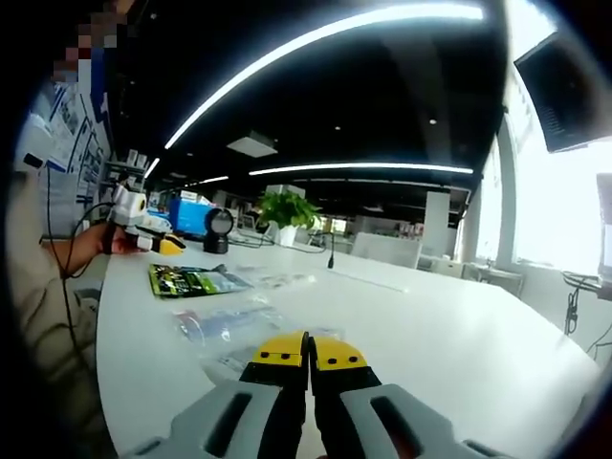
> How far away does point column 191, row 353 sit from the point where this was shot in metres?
0.12 m
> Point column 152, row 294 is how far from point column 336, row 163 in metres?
4.42 m
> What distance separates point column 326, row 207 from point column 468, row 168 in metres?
3.69 m
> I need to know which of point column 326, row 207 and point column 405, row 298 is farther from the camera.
point column 326, row 207
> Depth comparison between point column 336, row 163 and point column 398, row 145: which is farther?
point column 336, row 163
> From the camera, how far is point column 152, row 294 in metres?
0.19 m
